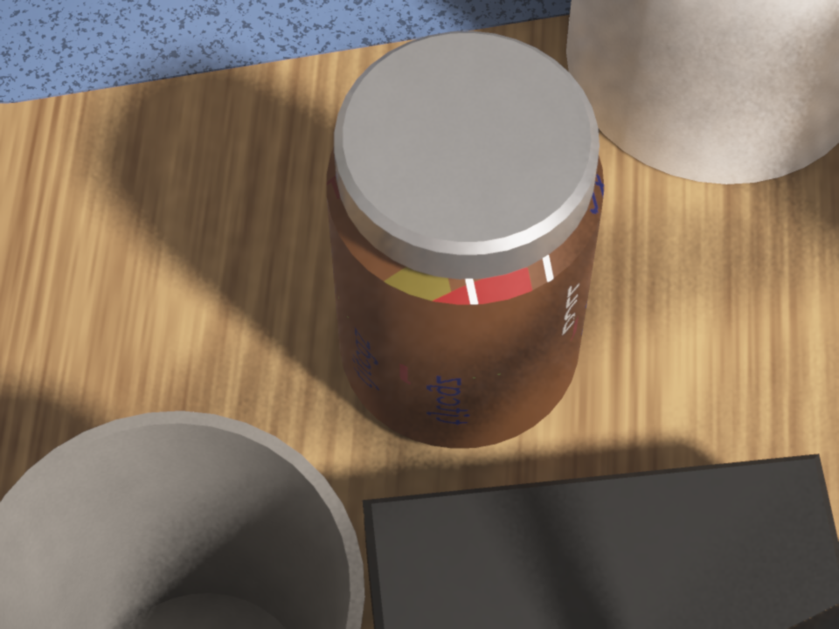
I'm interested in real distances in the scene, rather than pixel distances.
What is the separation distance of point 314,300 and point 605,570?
126mm

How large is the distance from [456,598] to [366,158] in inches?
4.08

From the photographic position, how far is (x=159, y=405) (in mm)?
516

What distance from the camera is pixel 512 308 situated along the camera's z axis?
0.438m

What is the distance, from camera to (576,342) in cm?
49.0

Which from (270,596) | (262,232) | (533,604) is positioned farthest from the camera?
(262,232)

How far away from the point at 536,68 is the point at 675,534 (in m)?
0.113

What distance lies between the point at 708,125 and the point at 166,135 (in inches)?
6.07

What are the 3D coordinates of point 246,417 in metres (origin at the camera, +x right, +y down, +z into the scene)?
(-0.046, 0.027, 0.514)

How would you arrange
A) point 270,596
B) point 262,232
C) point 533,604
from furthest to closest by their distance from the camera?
point 262,232, point 270,596, point 533,604

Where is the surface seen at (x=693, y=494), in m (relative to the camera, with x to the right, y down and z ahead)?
(0.065, 0.043, 0.457)

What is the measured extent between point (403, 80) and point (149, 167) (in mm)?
136

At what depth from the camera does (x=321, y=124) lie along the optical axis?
55.7 cm

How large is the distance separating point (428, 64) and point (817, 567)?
0.147m

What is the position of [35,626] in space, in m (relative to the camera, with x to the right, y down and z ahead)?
(-0.087, 0.071, 0.438)

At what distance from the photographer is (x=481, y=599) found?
445 millimetres

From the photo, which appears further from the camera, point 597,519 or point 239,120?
point 239,120

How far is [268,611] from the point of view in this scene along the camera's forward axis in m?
0.484

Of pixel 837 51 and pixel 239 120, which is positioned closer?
pixel 837 51

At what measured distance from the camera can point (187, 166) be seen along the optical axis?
550 millimetres

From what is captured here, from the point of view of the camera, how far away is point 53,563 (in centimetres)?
44.1

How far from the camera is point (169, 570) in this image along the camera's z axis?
0.476 metres

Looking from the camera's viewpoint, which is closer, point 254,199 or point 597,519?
point 597,519
